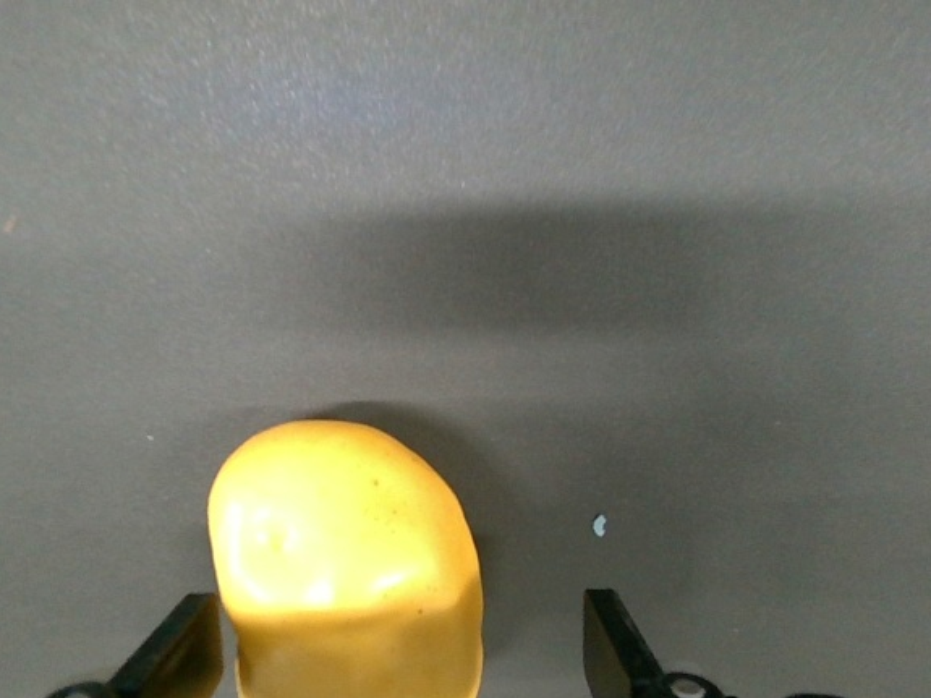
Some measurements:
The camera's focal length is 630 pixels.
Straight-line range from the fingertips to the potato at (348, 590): 42 mm.
